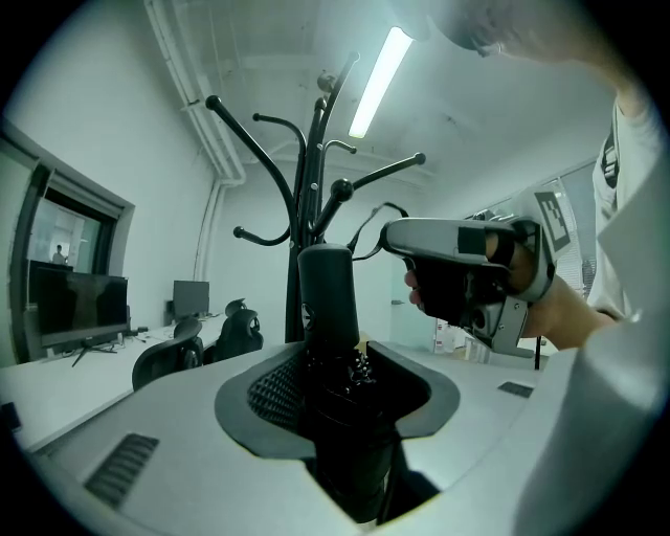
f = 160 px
Q: Longest side of the folded black umbrella — how long?
A: Roughly 6.3 cm.
Q: What's the folded black umbrella's width?
A: Best guess: 3.1 cm.
